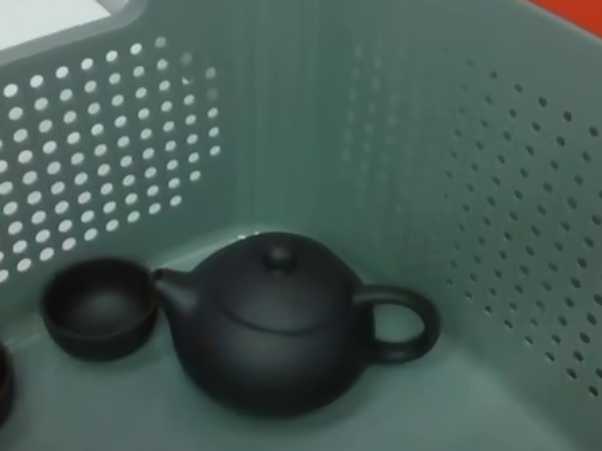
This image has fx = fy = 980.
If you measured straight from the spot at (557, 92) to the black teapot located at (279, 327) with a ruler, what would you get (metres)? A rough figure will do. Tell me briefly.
distance from the spot at (557, 92) to the black teapot located at (279, 327) is roughly 0.14 m
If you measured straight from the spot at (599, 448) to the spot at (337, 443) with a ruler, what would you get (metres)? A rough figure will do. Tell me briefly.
distance from the spot at (599, 448) to the spot at (337, 443) is roughly 0.10 m
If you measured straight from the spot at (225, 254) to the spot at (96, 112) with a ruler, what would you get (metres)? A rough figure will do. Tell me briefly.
distance from the spot at (225, 254) to the spot at (96, 112) is roughly 0.08 m
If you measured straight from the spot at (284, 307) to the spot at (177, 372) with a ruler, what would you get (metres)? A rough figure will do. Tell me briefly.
distance from the spot at (284, 307) to the spot at (177, 372) is roughly 0.06 m
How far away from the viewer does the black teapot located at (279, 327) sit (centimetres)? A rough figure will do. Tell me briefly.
The distance between the lens and the black teapot located at (279, 327) is 38 cm.
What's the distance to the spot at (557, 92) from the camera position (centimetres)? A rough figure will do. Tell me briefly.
From the lens, the spot at (557, 92) is about 33 cm away.
